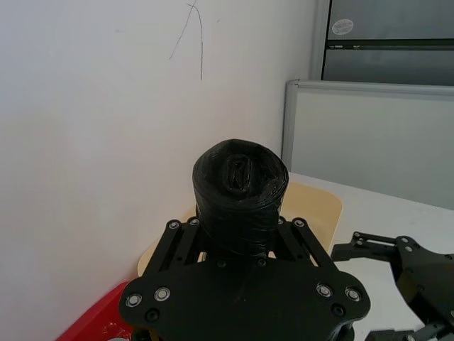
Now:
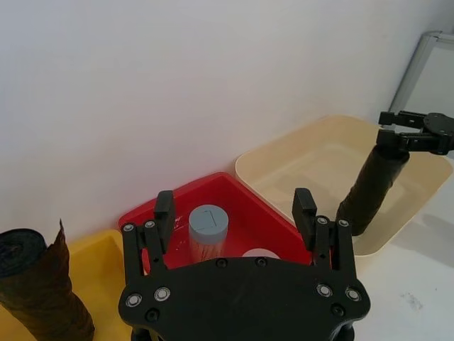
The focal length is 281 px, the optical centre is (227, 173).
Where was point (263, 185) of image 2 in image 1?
hidden
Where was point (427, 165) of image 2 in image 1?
[322, 202]
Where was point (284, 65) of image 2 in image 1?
[161, 151]
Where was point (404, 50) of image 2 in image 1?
[276, 99]
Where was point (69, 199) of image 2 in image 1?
out of view
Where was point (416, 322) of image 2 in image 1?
out of view
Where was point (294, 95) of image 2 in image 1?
[183, 173]
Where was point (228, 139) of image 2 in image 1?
[122, 243]
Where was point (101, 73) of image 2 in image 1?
out of view
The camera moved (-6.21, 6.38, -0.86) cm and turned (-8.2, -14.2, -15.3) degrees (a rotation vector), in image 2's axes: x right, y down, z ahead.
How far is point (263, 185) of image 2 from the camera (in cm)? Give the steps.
Match in image 1: hidden, so can't triangulate
Depth ≈ 52.7 cm
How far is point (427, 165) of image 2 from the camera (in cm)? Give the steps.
Match in image 1: (322, 202)
Lens distortion: small
With the camera's turn undone = (322, 202) rotated by (8.2, 14.2, 15.3) degrees = (399, 200)
Shift in y = 200 - 165 = 35 px
Pixels from centre = 200 - 173 = 27 px
Depth = (focal length × move down - pixels from centre × move ahead) / shift = (281 × 6.38 - 27 × (-0.86)) / 35 = (1792.78 - (-23.22)) / 35 = 1816 / 35 = 51.9 cm
